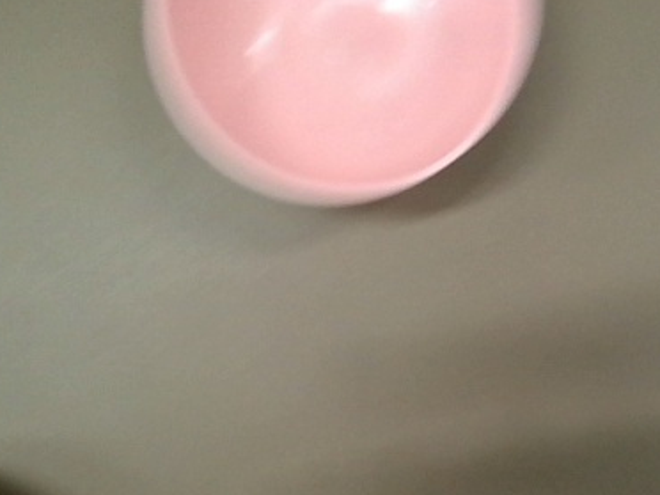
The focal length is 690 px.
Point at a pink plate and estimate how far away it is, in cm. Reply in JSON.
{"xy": [341, 31], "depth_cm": 29.2}
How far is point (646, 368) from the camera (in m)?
0.303
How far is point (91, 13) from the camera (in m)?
0.301
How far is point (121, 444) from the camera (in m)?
0.310
